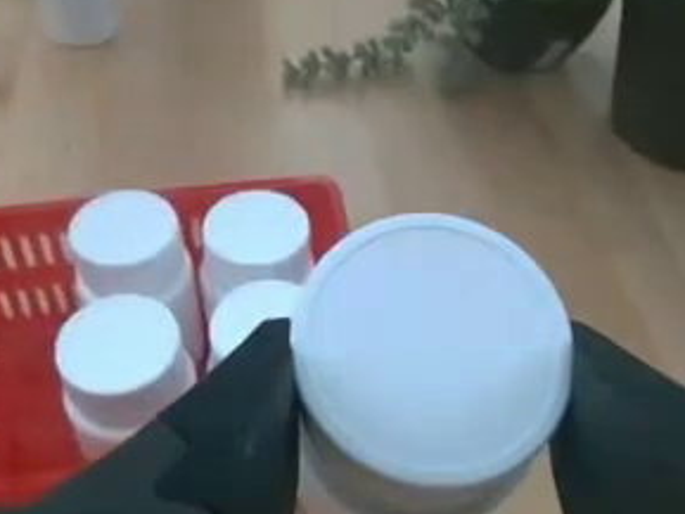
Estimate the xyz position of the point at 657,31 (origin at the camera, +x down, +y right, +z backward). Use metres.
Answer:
(-0.104, 0.146, -0.352)

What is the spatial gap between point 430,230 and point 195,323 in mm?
176

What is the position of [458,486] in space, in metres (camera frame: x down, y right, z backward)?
(0.028, 0.014, -0.095)

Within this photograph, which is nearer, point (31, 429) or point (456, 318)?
point (456, 318)

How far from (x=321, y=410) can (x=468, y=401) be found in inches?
0.75

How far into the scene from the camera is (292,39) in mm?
471

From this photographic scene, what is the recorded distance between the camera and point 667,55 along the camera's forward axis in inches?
14.01

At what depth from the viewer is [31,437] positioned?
0.281 m

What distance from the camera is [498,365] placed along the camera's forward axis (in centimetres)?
10.1

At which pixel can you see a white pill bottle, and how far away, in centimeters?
[432,373], 10.1 centimeters

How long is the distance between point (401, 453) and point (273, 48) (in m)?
0.400

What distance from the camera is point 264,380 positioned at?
8.4 cm

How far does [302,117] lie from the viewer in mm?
419

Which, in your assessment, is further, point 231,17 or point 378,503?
point 231,17

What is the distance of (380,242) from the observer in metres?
0.108

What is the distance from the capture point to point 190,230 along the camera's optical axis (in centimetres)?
29.7

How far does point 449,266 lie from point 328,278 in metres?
0.017

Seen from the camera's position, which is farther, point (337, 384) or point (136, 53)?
point (136, 53)
